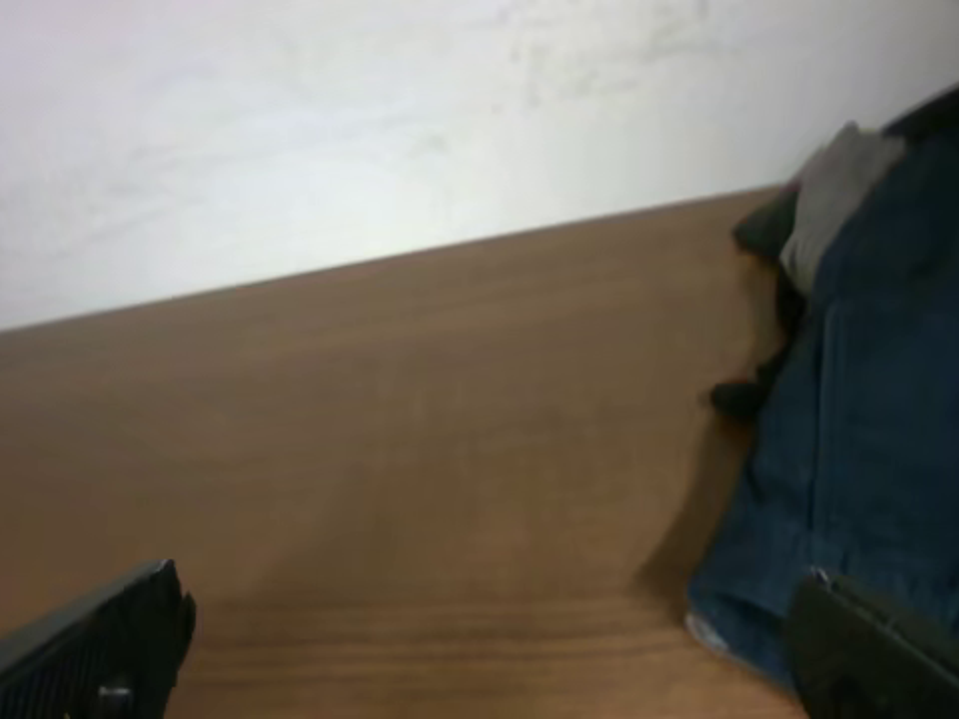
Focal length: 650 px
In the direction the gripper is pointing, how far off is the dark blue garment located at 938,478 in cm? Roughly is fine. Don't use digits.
fifteen centimetres

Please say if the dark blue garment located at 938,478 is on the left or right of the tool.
right

